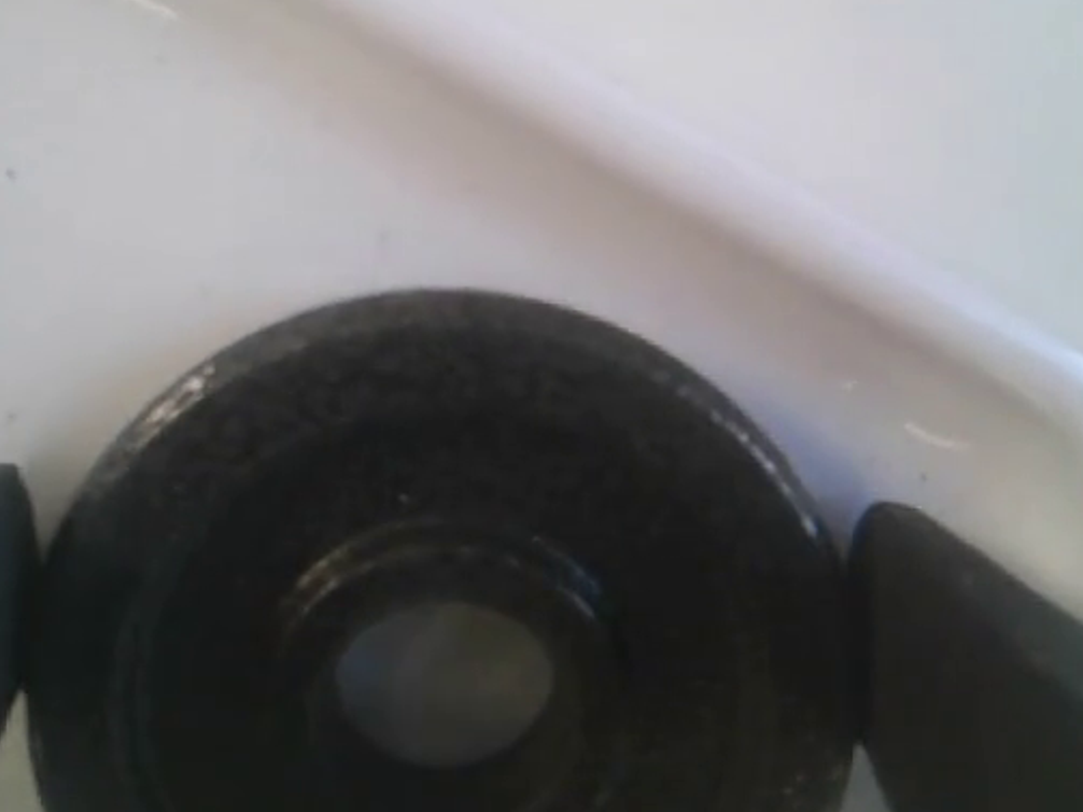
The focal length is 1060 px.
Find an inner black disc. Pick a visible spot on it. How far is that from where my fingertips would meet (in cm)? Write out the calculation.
Where the fingertips would meet: at (449, 621), depth: about 12.0 cm
Inner black disc: at (386, 459), depth: about 10.1 cm
Forward = object depth - fingertip depth = 10.1 - 12.0 = -1.9 cm
Right of the fingertips: about -0.6 cm
Down from the fingertips: about -2.0 cm
Distance = sqrt(forward^2 + right^2 + down^2) = sqrt((-1.9)^2 + (-0.6)^2 + (-2.0)^2) = 2.8 cm
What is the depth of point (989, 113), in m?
0.110
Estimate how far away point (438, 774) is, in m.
0.103
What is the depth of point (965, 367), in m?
0.112
